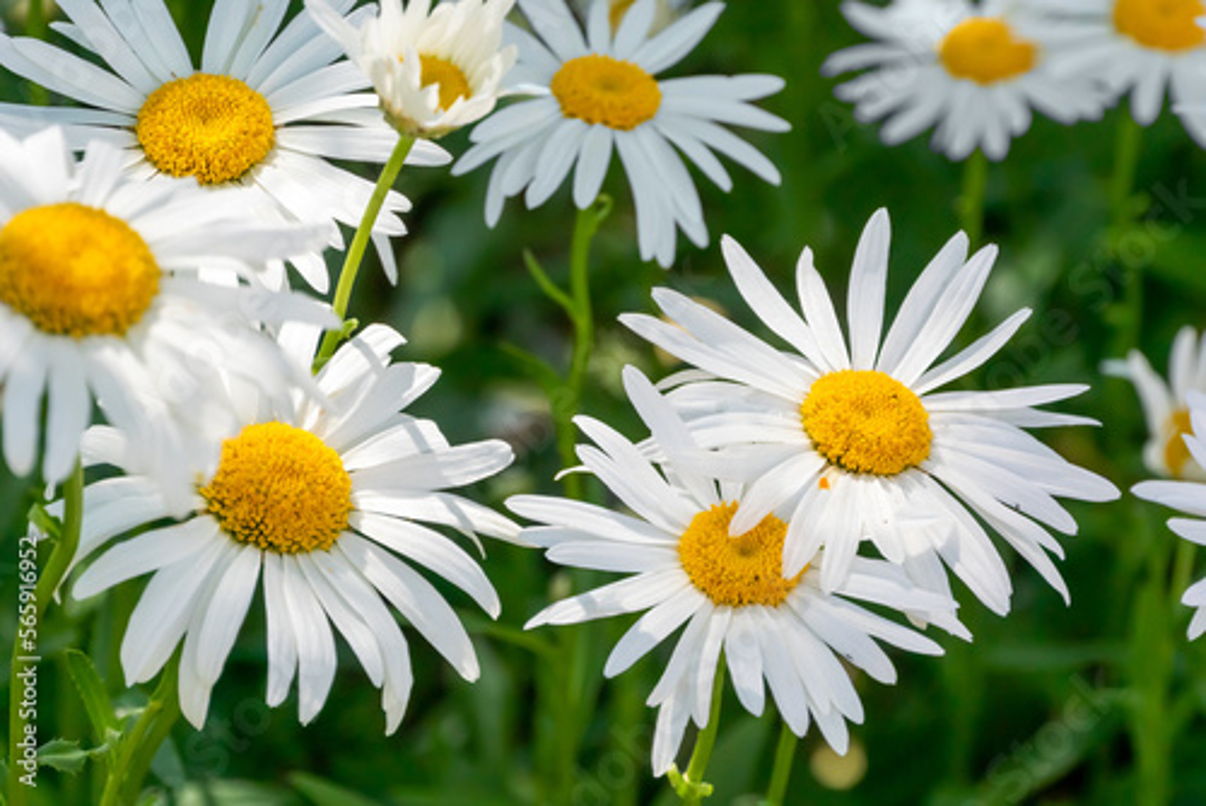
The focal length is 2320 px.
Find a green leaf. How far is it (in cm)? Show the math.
Location: (92, 693)
Edge pixels: (73, 650), (107, 739)
Apparent span = sqrt((107 - 73)**2 + (739 - 650)**2) = 95 px
Physical span ~ 1.5 cm
Depth = focal length * physical span / apparent span = 2320 * 1.5 / 95 = 36.6 cm
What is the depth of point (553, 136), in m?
0.46
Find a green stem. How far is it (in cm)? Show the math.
Location: (580, 339)
Edge pixels: (565, 493), (589, 206)
Apparent span = sqrt((589 - 565)**2 + (493 - 206)**2) = 288 px
Physical span ~ 5.7 cm
Depth = focal length * physical span / apparent span = 2320 * 5.7 / 288 = 45.9 cm
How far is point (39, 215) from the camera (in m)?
0.33
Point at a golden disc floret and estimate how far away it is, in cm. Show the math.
Location: (280, 491)
Edge pixels: (218, 469), (348, 512)
Apparent span = sqrt((348 - 218)**2 + (512 - 469)**2) = 137 px
Physical span ~ 2.2 cm
Depth = focal length * physical span / apparent span = 2320 * 2.2 / 137 = 37.3 cm
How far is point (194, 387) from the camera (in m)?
0.33
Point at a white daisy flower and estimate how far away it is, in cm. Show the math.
Location: (876, 423)
Edge pixels: (654, 293), (1074, 529)
Apparent span = sqrt((1074 - 654)**2 + (529 - 293)**2) = 482 px
Physical span ~ 8.1 cm
Depth = focal length * physical span / apparent span = 2320 * 8.1 / 482 = 39.0 cm
